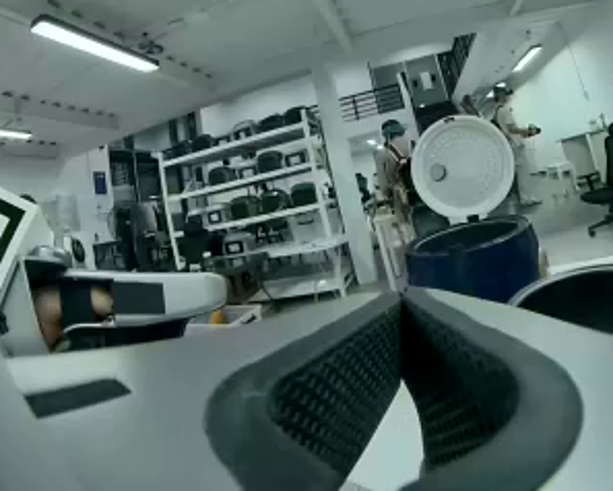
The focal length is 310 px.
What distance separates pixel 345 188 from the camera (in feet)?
11.512

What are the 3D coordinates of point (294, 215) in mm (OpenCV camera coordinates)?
(-134, -309, 3405)

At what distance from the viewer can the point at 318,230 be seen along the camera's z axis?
10.869ft

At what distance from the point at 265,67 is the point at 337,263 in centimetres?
253.7

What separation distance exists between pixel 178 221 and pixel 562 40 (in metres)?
6.034

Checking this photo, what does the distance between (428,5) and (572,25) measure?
238.4 cm

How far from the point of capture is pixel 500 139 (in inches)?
24.16

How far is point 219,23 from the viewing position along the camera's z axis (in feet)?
8.405

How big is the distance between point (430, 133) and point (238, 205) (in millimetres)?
3167

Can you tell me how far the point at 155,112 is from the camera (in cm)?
437.5

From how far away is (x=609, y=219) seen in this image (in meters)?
2.130

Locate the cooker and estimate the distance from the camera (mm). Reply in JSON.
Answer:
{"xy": [473, 254], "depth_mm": 489}

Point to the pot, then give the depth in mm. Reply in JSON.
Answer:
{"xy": [597, 300], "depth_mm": 364}

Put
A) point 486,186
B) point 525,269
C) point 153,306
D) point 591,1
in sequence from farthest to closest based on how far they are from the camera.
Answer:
point 591,1 → point 486,186 → point 525,269 → point 153,306

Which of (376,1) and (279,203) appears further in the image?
(279,203)

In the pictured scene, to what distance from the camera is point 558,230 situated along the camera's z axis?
2722 millimetres

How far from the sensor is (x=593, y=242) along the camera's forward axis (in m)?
2.118

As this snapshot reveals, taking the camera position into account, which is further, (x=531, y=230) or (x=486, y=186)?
(x=486, y=186)

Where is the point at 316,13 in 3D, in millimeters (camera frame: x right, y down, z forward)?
(-28, -2239, 2552)
